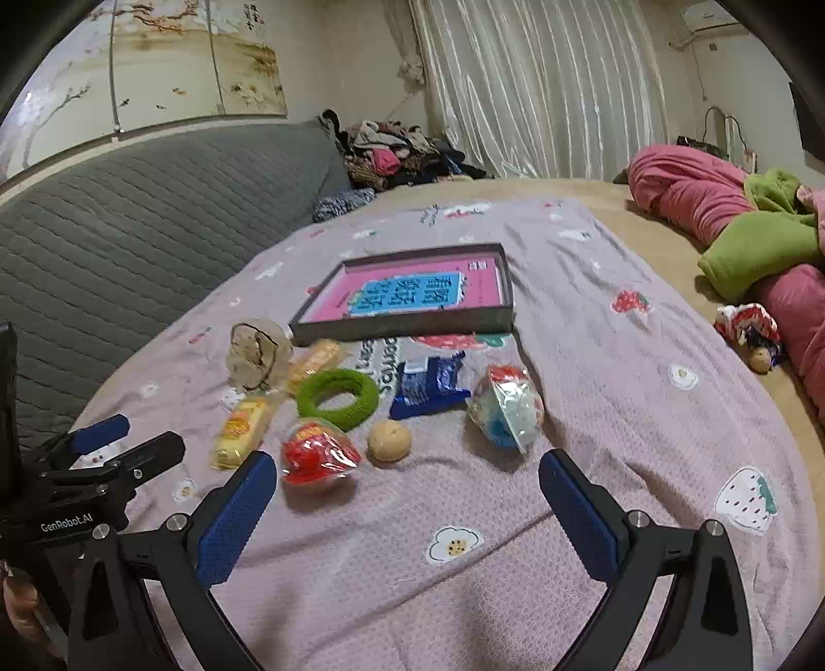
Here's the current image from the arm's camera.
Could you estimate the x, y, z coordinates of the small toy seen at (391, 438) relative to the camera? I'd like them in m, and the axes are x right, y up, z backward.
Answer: (-0.014, -0.057, -0.225)
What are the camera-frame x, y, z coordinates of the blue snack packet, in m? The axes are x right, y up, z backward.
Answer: (0.016, -0.019, -0.270)
